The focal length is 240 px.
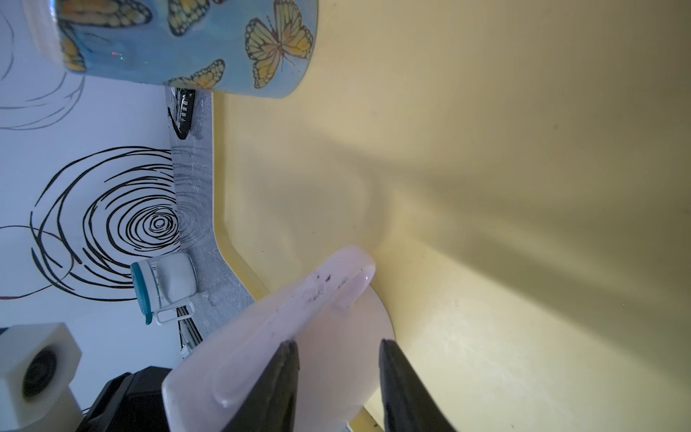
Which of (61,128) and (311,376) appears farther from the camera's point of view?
(61,128)

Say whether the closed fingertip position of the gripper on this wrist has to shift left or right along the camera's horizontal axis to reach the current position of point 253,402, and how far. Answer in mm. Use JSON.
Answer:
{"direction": "left", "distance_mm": 21}

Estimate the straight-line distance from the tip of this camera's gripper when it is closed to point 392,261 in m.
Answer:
0.057

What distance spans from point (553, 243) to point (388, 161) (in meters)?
0.073

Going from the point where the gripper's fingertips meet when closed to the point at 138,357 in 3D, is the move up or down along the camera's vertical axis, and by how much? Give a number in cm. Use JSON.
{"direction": "down", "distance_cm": 28.2}

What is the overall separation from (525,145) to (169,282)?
0.491m

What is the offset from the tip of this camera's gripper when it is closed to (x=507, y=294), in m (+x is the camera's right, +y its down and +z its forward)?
(0.070, -0.020, 0.004)

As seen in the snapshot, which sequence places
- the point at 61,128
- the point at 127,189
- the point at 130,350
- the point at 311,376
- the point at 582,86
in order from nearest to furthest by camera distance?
the point at 582,86 → the point at 311,376 → the point at 61,128 → the point at 127,189 → the point at 130,350

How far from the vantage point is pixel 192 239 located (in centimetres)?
41.4

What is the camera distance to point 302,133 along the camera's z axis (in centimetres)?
16.6

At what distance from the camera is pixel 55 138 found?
1.186ft

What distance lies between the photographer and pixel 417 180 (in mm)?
115

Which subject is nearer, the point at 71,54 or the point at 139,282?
the point at 71,54

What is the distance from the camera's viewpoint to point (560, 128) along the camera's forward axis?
0.257 feet

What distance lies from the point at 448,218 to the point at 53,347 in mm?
202

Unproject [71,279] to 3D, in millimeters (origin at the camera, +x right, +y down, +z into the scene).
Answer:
(-492, 112, 445)

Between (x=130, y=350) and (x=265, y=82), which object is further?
(x=130, y=350)

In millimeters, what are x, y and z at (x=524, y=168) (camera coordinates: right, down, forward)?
(67, -16, 87)

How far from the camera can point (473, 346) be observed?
112mm

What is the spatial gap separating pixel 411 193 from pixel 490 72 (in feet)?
0.175

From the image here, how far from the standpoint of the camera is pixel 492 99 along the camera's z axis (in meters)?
0.089

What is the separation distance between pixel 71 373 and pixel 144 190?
1.385ft

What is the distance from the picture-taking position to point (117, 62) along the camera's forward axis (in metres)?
0.102

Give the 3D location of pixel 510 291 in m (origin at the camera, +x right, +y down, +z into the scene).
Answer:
(0.070, 0.029, 0.097)

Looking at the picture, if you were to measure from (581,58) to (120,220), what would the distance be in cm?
62.2

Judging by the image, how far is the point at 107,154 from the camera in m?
0.407

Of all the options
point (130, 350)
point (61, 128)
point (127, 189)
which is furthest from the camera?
point (130, 350)
